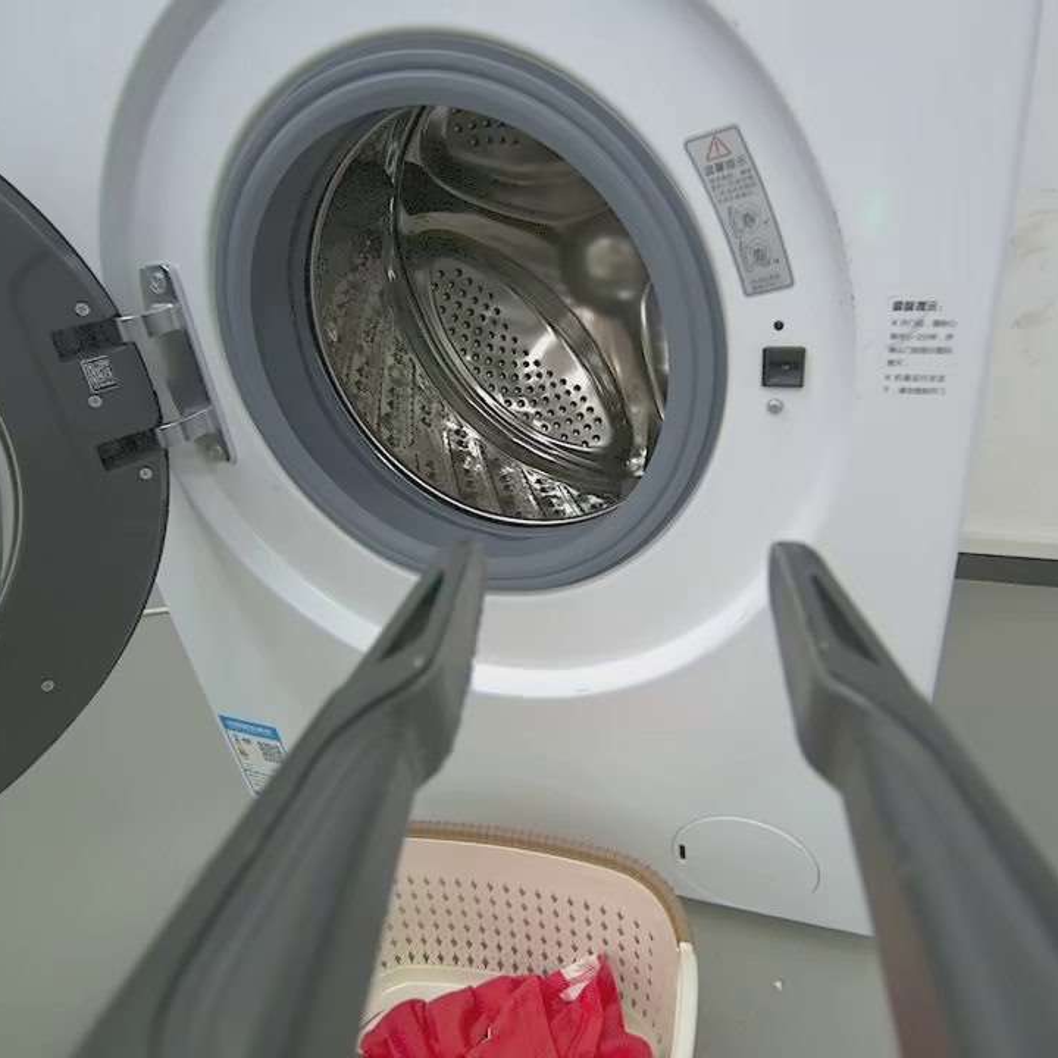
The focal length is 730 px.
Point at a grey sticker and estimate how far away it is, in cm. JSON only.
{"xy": [717, 149], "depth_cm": 35.1}
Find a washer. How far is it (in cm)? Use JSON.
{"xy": [398, 276], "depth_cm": 83.8}
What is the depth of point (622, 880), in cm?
51.6
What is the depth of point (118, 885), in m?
0.704
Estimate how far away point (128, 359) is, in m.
0.473
